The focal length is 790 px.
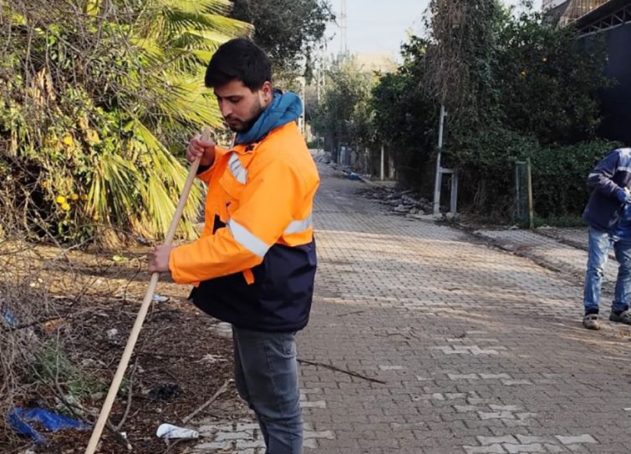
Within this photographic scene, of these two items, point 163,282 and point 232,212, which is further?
point 163,282

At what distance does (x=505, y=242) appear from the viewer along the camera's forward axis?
529 inches

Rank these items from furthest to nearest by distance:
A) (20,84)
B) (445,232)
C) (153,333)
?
(445,232) > (153,333) > (20,84)

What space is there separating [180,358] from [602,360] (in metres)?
3.28

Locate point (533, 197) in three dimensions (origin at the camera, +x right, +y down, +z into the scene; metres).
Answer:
(4.46, -0.61, 15.77)

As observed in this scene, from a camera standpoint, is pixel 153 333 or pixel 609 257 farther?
pixel 609 257

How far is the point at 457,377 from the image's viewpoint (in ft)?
18.3

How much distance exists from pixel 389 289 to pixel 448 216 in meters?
8.88

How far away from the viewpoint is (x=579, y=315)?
7677 mm

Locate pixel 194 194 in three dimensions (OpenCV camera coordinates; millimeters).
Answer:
(-1455, -383, 9747)

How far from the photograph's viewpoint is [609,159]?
7208 millimetres

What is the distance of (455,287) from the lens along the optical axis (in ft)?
30.0

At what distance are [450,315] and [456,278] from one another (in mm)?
2255

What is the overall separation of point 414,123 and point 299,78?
7248mm

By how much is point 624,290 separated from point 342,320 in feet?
8.91

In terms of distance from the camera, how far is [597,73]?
18470 mm

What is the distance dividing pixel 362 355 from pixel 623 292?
2840 mm

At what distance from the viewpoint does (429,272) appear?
10.3 m

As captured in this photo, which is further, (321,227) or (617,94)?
(617,94)

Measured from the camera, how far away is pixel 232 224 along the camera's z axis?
293 cm

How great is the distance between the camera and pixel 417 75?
19152 millimetres

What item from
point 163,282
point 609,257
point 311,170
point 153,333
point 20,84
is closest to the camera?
point 311,170

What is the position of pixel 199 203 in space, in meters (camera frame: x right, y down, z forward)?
(-1.46, -0.29, 10.17)
